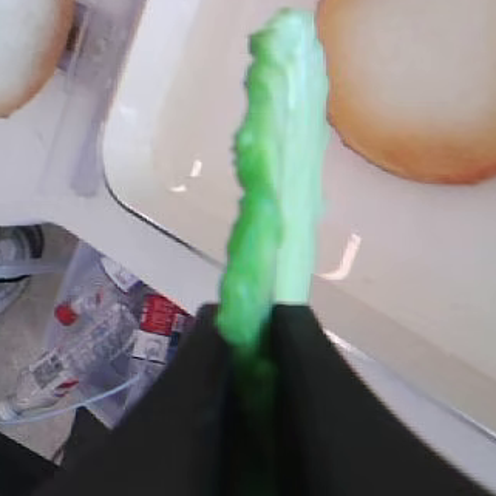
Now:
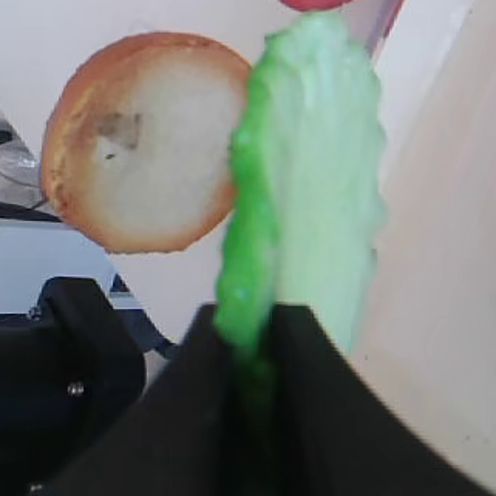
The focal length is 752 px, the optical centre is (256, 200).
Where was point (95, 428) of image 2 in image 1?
out of view
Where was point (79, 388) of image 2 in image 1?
out of view
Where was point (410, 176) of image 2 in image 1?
[208, 23]
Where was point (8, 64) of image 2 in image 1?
out of view
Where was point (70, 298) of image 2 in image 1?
out of view
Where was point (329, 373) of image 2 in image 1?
on the gripper
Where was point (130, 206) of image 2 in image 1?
out of view
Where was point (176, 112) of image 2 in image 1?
out of view
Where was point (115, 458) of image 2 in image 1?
on the gripper
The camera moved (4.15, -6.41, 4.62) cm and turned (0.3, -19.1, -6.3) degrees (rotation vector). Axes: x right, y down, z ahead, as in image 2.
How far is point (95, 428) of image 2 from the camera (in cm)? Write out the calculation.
In image 1: out of view, so can't triangulate
Estimated depth ≈ 42.3 cm
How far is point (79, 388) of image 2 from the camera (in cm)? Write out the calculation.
In image 1: out of view, so can't triangulate
Estimated depth ≈ 42.0 cm
